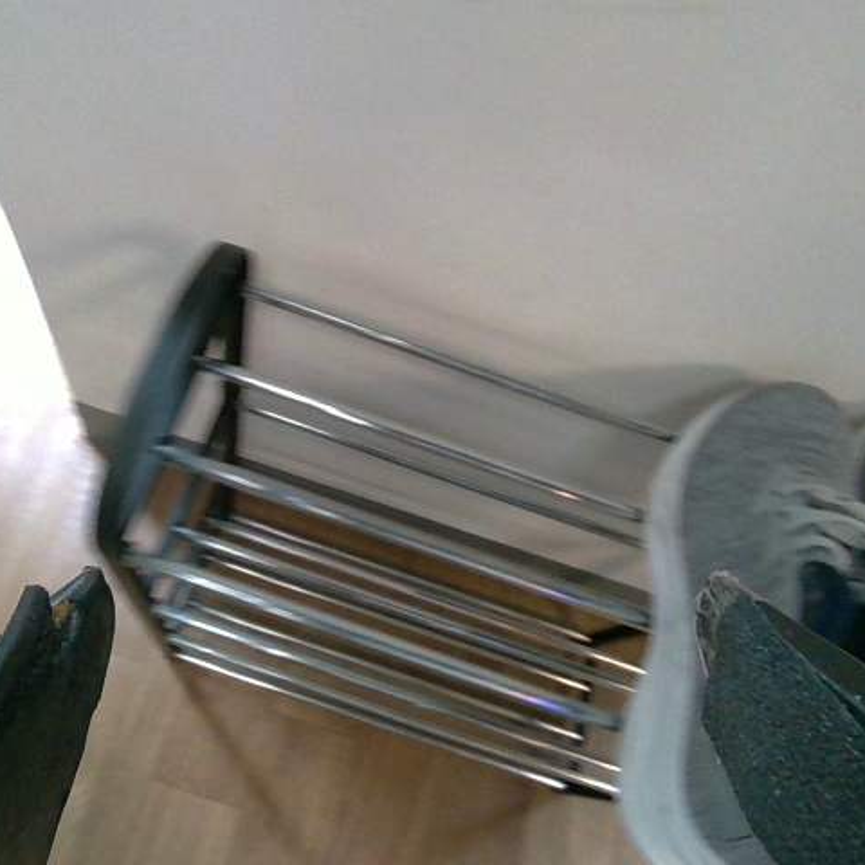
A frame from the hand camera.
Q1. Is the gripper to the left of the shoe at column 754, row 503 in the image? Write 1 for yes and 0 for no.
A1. 1

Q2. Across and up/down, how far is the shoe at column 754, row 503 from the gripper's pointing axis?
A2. You'd move 0.184 metres to the right and 0.119 metres down.

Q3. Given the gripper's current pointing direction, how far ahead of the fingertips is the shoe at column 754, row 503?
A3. Roughly 0.192 metres ahead of the tips.

